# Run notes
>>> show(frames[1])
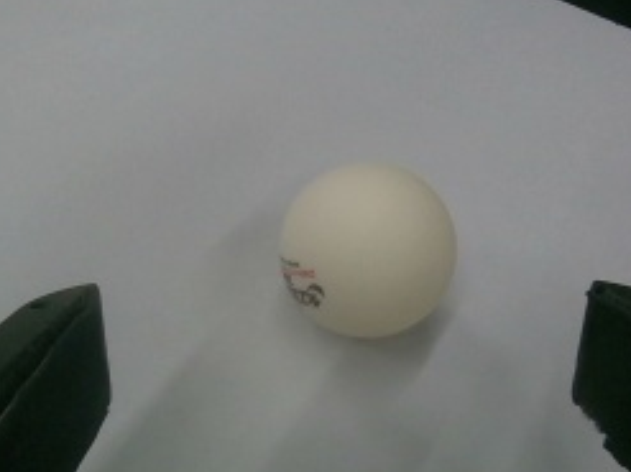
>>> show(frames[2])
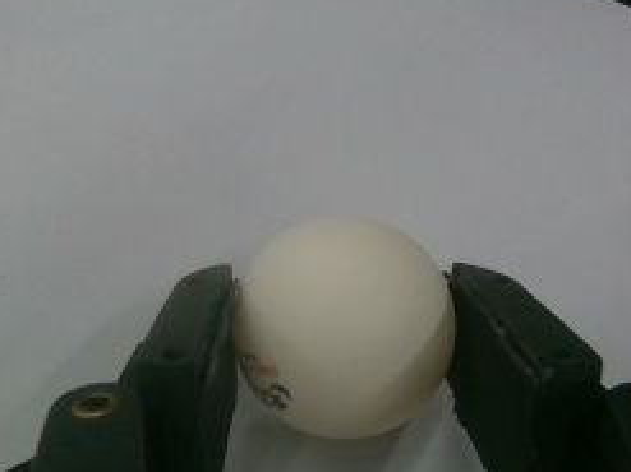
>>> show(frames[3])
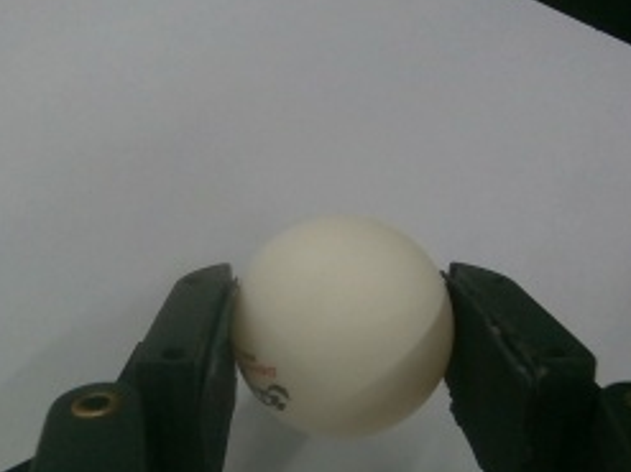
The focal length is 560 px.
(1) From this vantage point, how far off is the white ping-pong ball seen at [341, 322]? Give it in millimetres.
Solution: Approx. 72 mm.
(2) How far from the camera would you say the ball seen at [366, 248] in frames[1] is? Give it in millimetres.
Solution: Approx. 113 mm.
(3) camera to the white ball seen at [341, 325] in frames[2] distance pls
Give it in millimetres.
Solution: Approx. 74 mm.
